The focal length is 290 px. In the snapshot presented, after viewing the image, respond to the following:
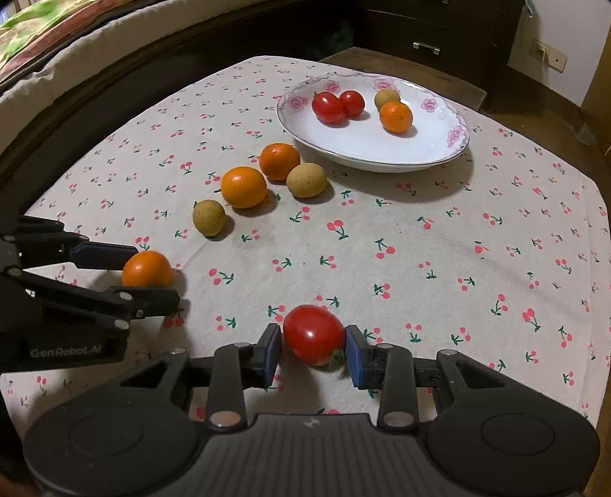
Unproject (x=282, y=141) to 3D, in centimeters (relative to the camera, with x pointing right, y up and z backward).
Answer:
(-2.3, 10.6, -27.9)

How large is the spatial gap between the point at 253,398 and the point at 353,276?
4.00 inches

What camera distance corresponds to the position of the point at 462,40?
0.681 m

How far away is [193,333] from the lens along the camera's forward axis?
0.175 m

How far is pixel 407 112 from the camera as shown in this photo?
10.14 inches

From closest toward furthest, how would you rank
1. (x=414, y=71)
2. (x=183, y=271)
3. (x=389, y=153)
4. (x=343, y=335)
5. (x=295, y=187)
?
1. (x=343, y=335)
2. (x=183, y=271)
3. (x=295, y=187)
4. (x=389, y=153)
5. (x=414, y=71)

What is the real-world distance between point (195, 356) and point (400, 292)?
0.139 metres

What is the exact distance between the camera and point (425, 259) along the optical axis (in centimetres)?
19.8

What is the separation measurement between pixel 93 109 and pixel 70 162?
81 millimetres

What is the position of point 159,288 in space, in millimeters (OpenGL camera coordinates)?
(-91, -24, -167)

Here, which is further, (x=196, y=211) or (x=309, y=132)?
(x=309, y=132)

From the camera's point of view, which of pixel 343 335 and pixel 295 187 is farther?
pixel 295 187

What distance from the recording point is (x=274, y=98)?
34.0 cm

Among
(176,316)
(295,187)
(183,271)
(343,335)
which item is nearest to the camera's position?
(343,335)

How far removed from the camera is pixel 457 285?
7.28 inches

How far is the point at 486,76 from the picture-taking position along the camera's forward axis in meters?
0.733

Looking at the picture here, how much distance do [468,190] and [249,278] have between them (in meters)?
0.205

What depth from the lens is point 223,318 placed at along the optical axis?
18.1 centimetres

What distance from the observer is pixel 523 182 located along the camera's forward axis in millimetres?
242

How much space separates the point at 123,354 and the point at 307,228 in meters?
0.151

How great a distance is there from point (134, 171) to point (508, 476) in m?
0.346

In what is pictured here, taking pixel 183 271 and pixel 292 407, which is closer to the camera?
pixel 292 407

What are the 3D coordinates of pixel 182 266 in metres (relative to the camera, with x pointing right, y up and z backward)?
(-0.091, -0.013, -0.204)
